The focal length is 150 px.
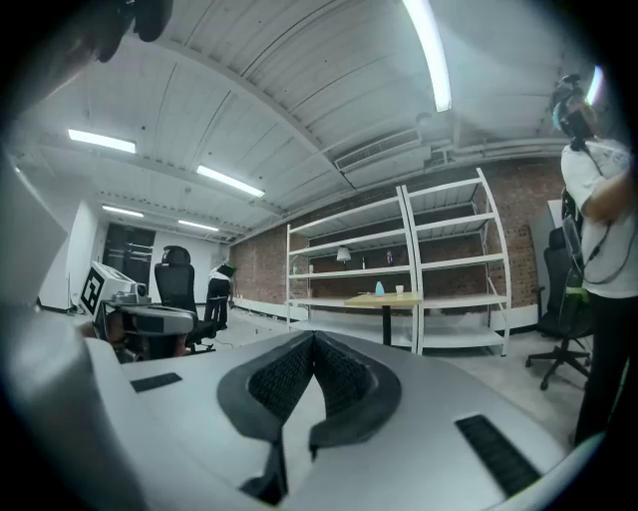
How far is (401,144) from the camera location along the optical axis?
1547 mm

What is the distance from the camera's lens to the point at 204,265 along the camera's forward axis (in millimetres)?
5149

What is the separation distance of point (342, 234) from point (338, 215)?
692 millimetres

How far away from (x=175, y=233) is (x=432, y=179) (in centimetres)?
732.0

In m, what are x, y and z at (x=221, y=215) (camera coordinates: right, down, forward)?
(-2.745, -1.204, 3.937)

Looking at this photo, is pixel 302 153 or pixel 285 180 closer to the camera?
pixel 302 153

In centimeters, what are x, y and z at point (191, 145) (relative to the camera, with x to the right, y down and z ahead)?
(-185.6, -166.7, 157.2)

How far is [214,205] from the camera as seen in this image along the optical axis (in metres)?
3.369

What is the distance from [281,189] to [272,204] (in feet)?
2.261

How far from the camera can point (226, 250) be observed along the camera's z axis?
596.7cm

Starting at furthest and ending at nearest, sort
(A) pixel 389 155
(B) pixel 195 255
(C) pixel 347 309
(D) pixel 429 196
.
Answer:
(B) pixel 195 255 → (C) pixel 347 309 → (A) pixel 389 155 → (D) pixel 429 196

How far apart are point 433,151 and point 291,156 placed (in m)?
2.096

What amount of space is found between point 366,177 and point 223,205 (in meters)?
3.403

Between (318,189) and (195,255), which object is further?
(195,255)

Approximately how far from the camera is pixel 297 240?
3471 millimetres

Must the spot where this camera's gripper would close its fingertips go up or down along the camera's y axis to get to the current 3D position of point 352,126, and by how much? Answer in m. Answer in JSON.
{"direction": "up", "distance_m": 1.793}

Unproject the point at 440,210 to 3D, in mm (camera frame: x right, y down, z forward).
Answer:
(1807, -669, 1777)

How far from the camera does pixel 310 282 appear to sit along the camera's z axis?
122.04 inches

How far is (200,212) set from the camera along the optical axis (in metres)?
3.596

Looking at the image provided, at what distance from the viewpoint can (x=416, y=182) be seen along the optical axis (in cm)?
205.2

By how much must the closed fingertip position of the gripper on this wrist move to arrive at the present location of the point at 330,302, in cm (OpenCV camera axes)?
(21.1, 58.8, 190.5)

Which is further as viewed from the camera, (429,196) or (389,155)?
(389,155)

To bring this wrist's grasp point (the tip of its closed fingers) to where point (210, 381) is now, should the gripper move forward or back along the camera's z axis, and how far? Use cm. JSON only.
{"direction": "back", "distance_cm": 6.4}

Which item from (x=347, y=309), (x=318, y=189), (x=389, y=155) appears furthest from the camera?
(x=318, y=189)

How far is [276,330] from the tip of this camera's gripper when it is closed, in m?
2.901

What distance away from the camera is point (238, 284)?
5.094 m

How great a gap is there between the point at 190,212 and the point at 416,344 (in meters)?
5.562
